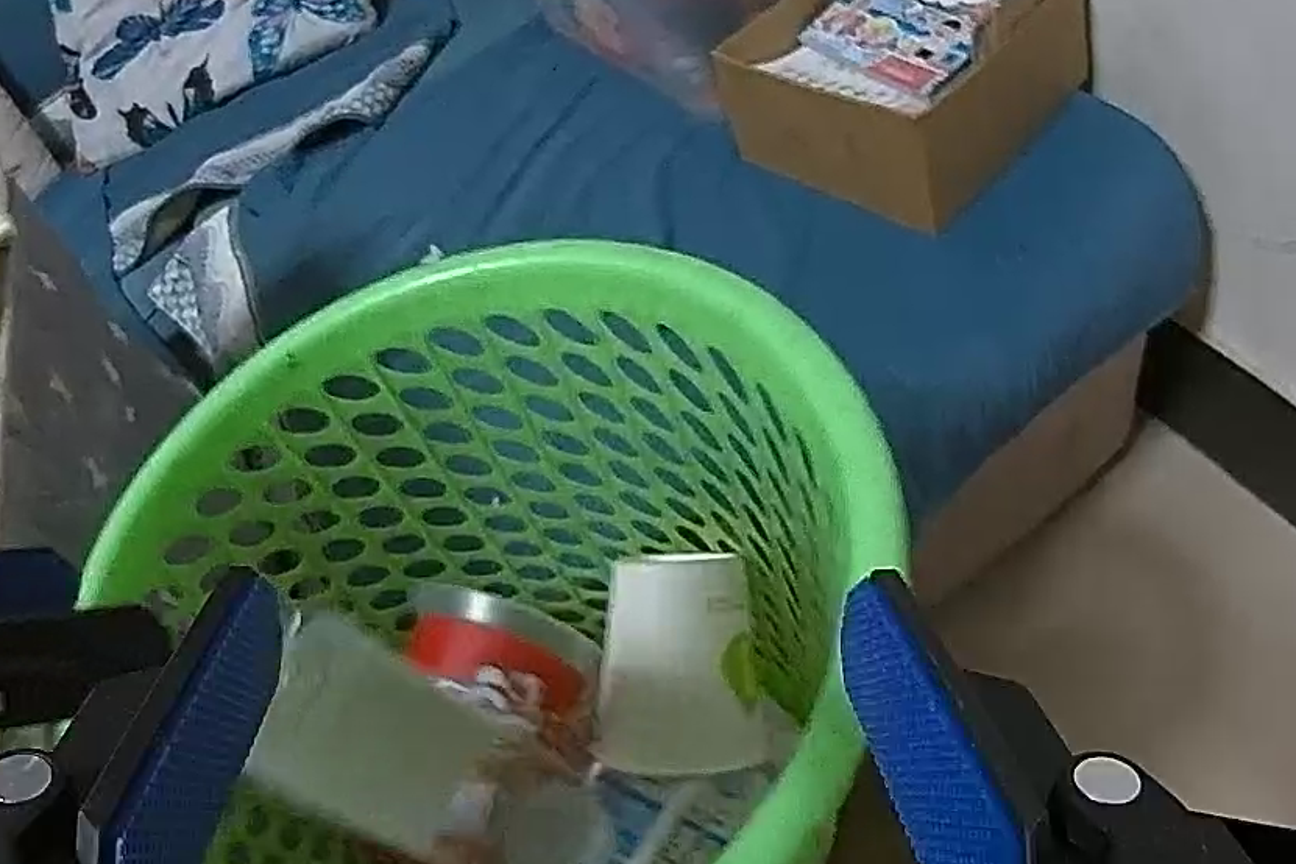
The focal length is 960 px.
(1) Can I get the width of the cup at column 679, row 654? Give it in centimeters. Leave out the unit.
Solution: 5.5
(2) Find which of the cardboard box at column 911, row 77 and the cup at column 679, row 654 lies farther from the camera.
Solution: cardboard box
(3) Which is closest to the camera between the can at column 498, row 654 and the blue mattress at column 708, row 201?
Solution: can
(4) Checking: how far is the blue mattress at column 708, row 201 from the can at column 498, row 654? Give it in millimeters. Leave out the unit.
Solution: 505
